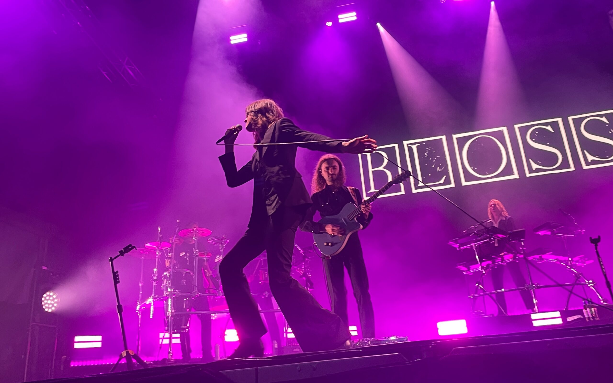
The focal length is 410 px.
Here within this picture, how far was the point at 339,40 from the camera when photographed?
946 cm

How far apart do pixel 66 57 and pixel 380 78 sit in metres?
6.43

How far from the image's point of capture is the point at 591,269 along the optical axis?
24.7ft

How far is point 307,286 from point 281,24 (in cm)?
577

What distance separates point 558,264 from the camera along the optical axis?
766 cm

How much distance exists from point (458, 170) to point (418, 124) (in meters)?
1.35

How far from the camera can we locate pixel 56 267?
24.1ft

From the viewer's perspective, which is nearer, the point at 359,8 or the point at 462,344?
the point at 462,344

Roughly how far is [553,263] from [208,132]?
7500 mm

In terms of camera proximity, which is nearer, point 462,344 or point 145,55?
point 462,344

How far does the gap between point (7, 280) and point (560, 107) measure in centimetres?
1059

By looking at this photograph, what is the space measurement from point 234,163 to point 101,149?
19.5 feet

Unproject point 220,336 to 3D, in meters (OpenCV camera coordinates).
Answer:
(-1.59, 2.67, 7.59)

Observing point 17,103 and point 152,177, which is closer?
point 17,103

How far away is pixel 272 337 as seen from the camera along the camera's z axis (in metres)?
6.96

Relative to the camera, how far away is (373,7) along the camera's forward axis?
896 centimetres

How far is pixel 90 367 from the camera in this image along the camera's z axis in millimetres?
5871

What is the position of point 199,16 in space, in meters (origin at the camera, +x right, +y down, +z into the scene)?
(-2.22, -3.64, 8.55)

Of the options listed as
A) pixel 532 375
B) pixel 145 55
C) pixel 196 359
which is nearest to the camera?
pixel 532 375

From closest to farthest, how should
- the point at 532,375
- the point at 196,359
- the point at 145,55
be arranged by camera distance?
the point at 532,375 → the point at 196,359 → the point at 145,55

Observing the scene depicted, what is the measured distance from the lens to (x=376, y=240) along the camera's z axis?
341 inches

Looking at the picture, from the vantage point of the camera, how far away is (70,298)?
7.16 metres

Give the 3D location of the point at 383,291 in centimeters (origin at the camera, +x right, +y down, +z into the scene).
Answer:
(156, 201, 829)
